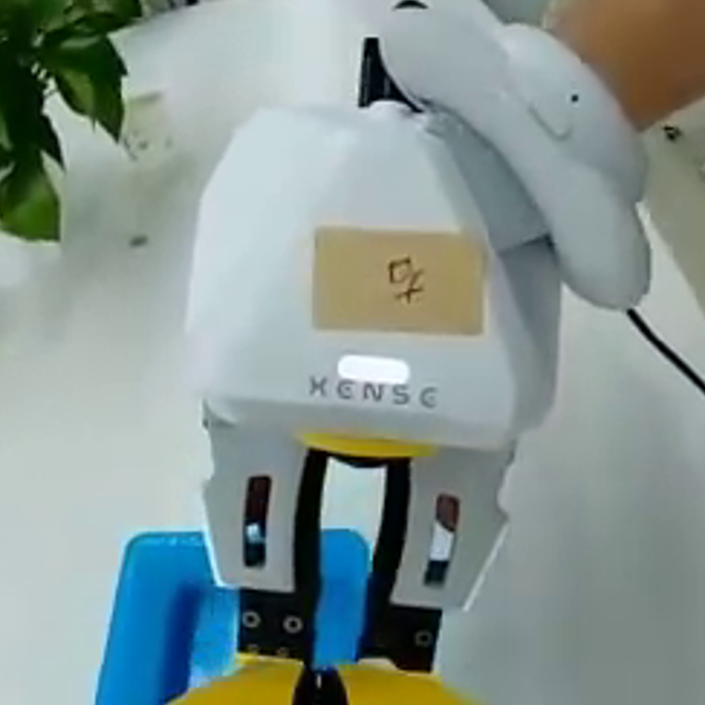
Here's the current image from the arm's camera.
Question: To get to the tan sticker, does the blue container seen at x=171, y=645 need to travel up or down in the frame?
Answer: up

Question: The tan sticker is the destination. Which way should the blue container seen at x=171, y=645 be pushed: left or right?
Answer: right

Question: Camera-relative depth: does the blue container seen at x=171, y=645 move closer or farther to get to the tan sticker?
Answer: closer

Question: Considering only width, is the tan sticker narrow enough to pass between fingers opened to 3.2 centimetres? Return a boolean.
Answer: true

